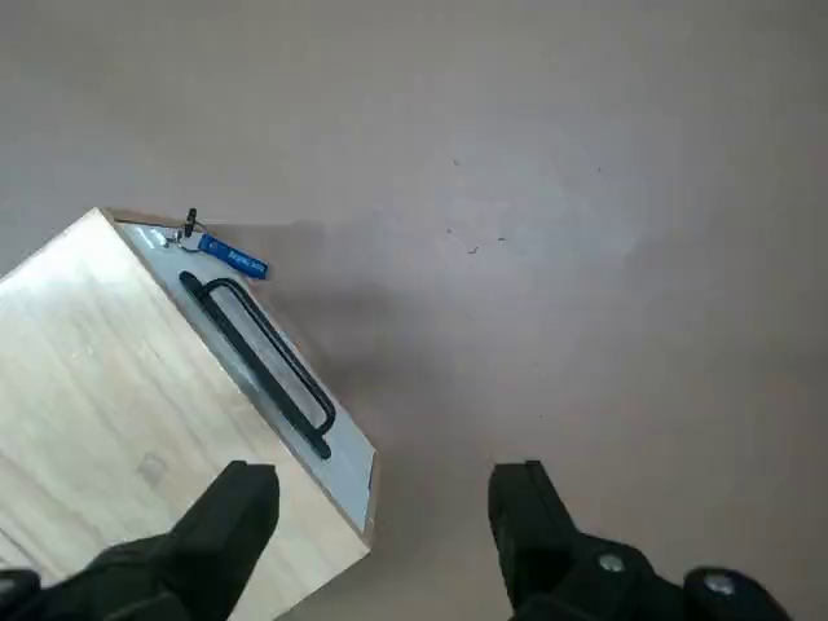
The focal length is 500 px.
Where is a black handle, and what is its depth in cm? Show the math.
Location: (199, 291)
Edges: (249, 369), (285, 341)
Size in the image = √((285 - 249)² + (369 - 341)²) = 46 px
Real size ≈ 3.9 cm
Depth = focal length · real size / size in the image = 500 · 3.9 / 46 = 42.4 cm
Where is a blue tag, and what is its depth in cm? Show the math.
Location: (234, 258)
Edges: (200, 240), (265, 274)
Size in the image = √((265 - 200)² + (274 - 240)²) = 73 px
Real size ≈ 7.5 cm
Depth = focal length · real size / size in the image = 500 · 7.5 / 73 = 51.4 cm
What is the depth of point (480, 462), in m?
0.621
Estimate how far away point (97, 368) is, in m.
0.387
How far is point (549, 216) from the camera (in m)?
0.591
